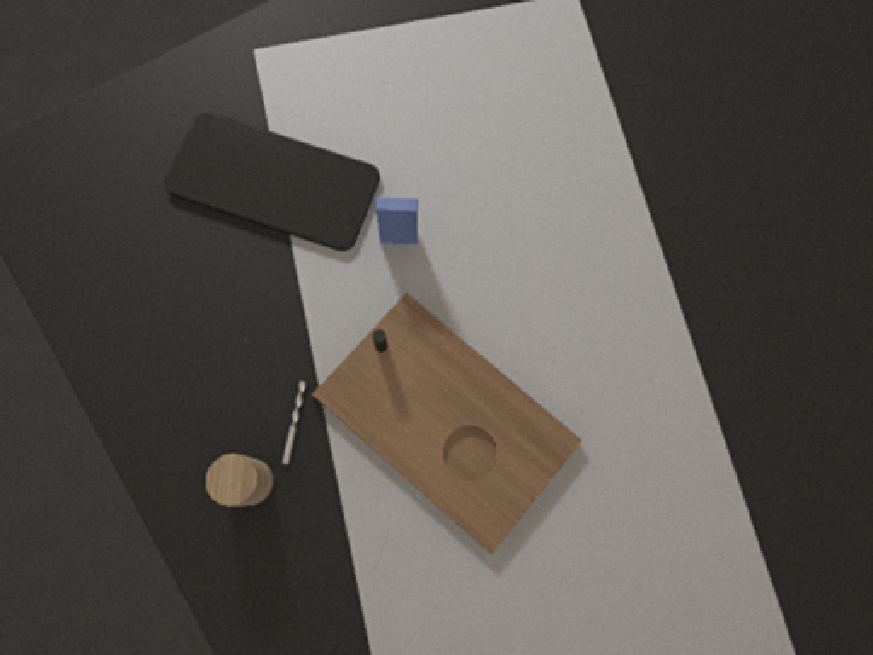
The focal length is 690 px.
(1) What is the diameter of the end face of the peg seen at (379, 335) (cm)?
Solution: 0.9
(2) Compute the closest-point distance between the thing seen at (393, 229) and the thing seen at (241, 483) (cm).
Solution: 18.4
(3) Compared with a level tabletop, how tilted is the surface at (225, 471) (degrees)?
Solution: 0
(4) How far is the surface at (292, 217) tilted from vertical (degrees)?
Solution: 90
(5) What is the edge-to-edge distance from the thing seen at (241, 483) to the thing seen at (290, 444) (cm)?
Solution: 1.0
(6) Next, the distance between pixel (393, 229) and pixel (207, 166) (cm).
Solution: 15.8
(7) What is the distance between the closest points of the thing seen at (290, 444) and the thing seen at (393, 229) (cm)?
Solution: 12.1
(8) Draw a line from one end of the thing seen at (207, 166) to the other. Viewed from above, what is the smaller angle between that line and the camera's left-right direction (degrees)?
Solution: 19
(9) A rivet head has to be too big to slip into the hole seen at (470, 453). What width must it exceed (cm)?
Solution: 3.8
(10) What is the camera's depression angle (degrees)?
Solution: 76
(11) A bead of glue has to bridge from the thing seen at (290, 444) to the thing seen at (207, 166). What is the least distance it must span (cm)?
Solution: 10.4
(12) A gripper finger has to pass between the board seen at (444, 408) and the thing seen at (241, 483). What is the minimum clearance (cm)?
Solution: 5.7
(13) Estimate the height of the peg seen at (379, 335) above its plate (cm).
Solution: 3.3
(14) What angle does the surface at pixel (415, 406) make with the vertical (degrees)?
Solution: 90
